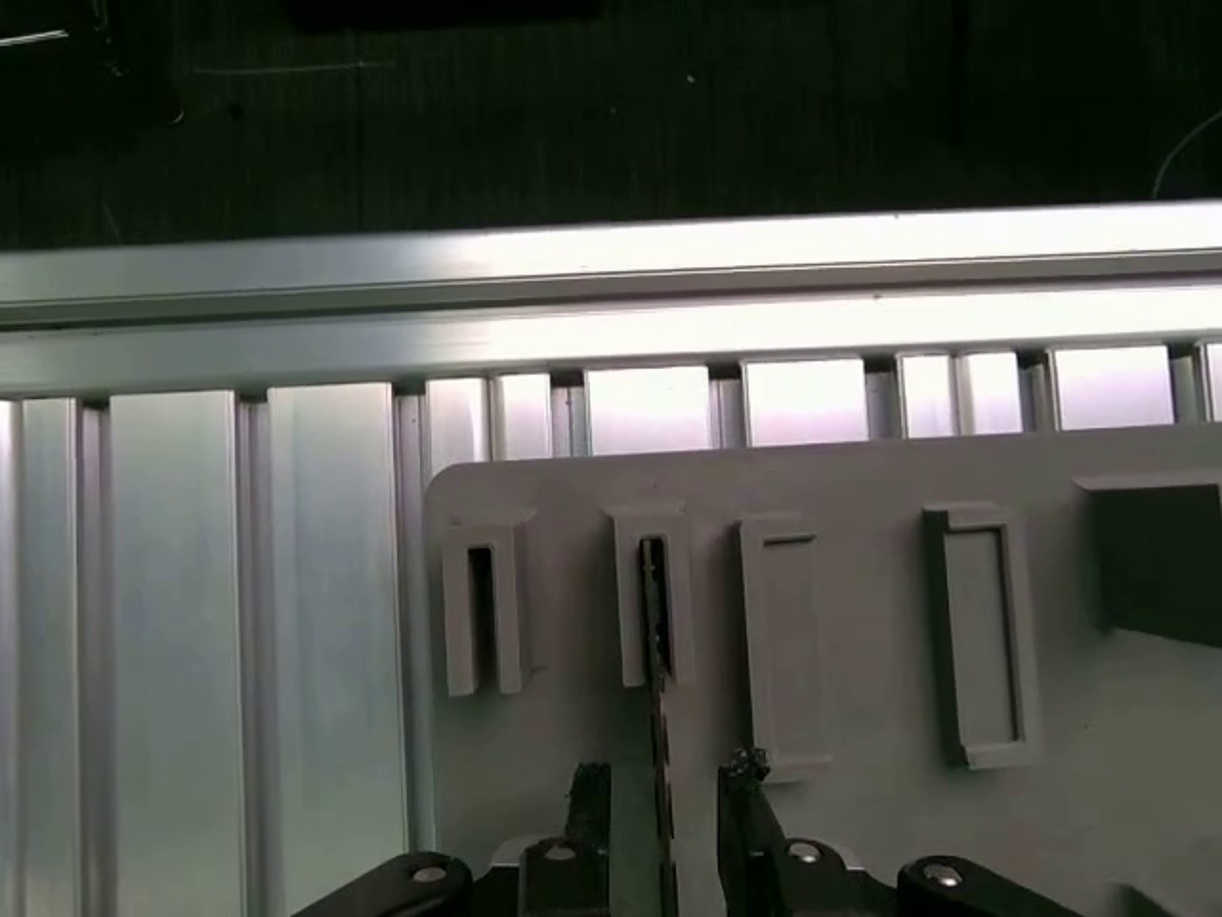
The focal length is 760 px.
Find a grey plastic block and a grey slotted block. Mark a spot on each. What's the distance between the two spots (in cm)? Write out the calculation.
Grey plastic block: at (982, 625), depth ≈ 17.2 cm
Grey slotted block: at (821, 667), depth ≈ 17.4 cm
Gap across the image ≈ 3.8 cm
Depth gap = 17.4 - 17.2 = 0.2 cm
Straight-line distance = sqrt(gap across the image^2 + depth gap^2) = sqrt(3.8^2 + 0.2^2) = 3.8 cm
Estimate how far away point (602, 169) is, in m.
1.02
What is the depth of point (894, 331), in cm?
19.2
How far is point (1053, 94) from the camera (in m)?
1.04
